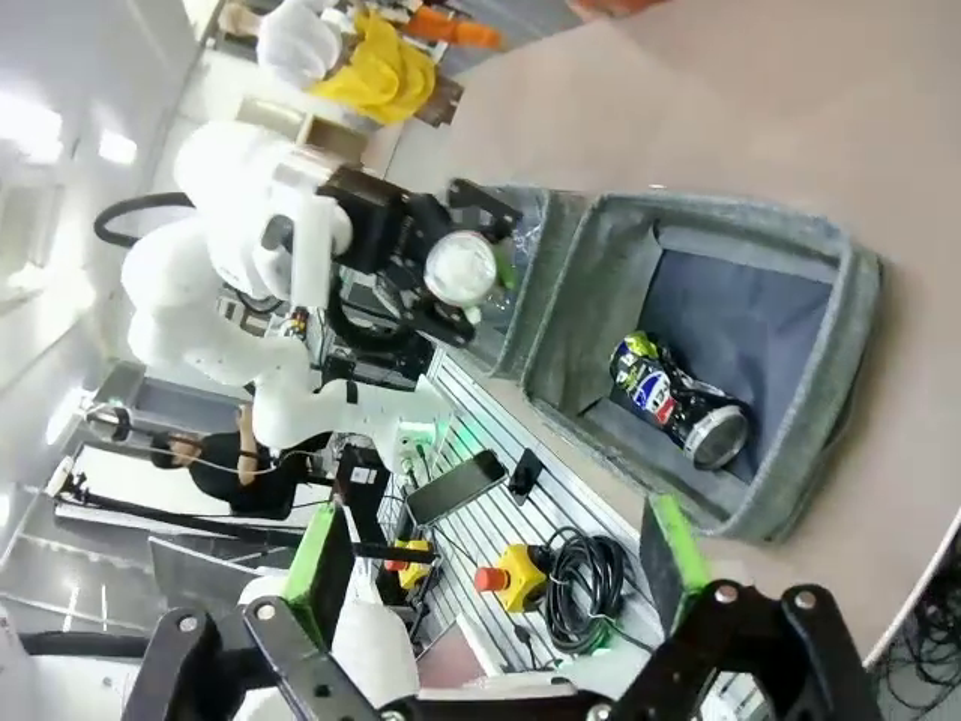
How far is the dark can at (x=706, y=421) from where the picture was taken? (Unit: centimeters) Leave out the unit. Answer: 36.7
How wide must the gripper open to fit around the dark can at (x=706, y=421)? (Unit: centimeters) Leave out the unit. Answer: 5.0
